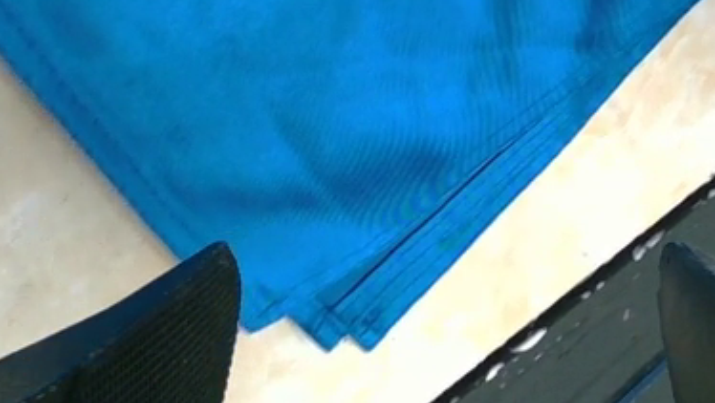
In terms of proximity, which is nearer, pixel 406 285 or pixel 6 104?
pixel 6 104

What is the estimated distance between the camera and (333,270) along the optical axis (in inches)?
9.38

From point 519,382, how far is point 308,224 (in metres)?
0.118

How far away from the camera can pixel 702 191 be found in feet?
1.072

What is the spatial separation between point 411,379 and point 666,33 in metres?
0.147

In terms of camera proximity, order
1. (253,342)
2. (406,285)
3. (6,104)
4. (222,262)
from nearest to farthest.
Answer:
(222,262), (6,104), (253,342), (406,285)

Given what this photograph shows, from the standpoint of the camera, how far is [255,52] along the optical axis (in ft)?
0.669

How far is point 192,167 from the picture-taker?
0.672 ft

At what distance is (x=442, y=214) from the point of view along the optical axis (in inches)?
9.92

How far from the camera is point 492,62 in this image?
0.243m

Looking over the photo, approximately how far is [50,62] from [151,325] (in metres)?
0.092

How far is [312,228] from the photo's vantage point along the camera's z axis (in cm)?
22.9

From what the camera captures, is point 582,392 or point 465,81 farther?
point 582,392

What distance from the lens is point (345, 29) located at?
0.702 ft

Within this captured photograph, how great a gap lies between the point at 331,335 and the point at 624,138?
0.418 ft

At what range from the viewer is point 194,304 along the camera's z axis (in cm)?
12.6

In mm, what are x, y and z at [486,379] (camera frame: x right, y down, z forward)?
(46, 62, 290)

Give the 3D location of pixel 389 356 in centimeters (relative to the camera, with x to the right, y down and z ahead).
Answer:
(1.1, 4.8, 26.3)

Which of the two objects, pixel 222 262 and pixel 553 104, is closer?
pixel 222 262

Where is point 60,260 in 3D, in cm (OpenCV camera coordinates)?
(-6.7, 1.3, 19.8)

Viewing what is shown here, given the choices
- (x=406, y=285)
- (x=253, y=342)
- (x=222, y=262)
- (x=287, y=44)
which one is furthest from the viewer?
(x=406, y=285)
